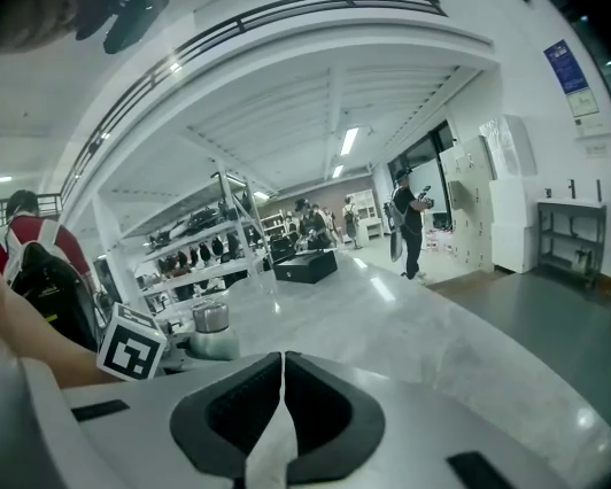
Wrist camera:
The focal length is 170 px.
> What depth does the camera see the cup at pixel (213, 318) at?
Roughly 20.7 centimetres
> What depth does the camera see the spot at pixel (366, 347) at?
Roughly 25.3 centimetres
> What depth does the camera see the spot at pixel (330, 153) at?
Roughly 416.8 centimetres
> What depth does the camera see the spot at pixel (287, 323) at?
Roughly 39.9 centimetres
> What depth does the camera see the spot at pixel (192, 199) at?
Roughly 160.6 centimetres
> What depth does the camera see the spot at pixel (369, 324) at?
Roughly 31.1 centimetres
